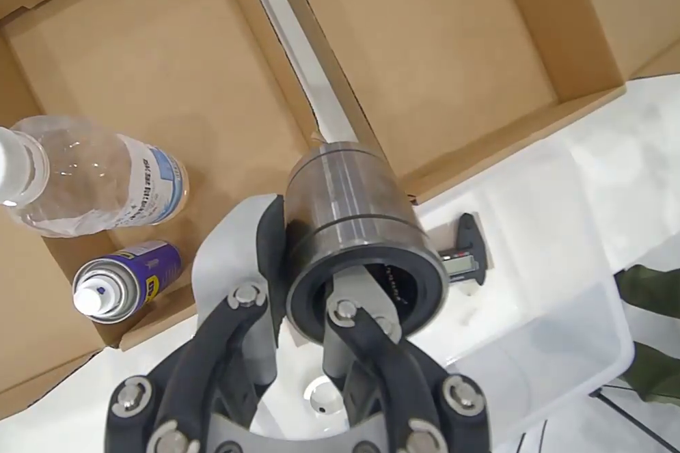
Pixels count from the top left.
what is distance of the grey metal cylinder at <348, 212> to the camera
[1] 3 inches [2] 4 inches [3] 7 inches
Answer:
[2] 4 inches
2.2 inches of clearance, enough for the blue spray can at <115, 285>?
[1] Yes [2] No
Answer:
[1] Yes
